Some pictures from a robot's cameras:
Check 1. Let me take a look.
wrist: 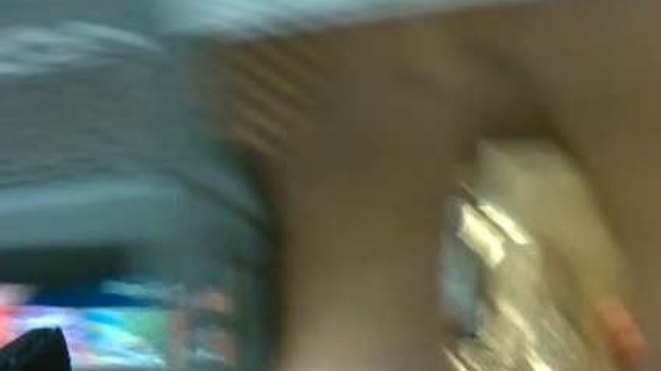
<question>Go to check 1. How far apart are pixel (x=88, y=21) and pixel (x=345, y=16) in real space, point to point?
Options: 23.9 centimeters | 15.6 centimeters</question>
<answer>23.9 centimeters</answer>
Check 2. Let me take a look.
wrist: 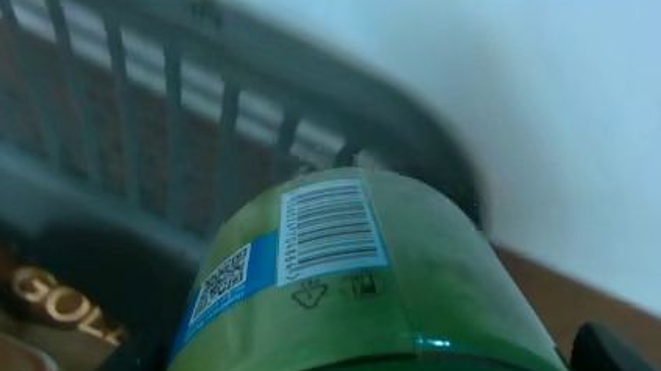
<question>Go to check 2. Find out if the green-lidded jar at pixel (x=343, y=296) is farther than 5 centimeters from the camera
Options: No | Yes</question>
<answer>Yes</answer>
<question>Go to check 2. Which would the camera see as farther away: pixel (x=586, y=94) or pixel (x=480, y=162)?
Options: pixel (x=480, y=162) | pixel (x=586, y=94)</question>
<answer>pixel (x=480, y=162)</answer>
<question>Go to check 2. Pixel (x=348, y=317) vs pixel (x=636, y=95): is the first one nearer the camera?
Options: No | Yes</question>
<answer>Yes</answer>
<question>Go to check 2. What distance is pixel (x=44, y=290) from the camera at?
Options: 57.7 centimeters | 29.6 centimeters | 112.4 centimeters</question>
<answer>29.6 centimeters</answer>
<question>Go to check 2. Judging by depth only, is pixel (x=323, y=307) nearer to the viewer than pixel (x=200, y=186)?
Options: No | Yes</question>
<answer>Yes</answer>
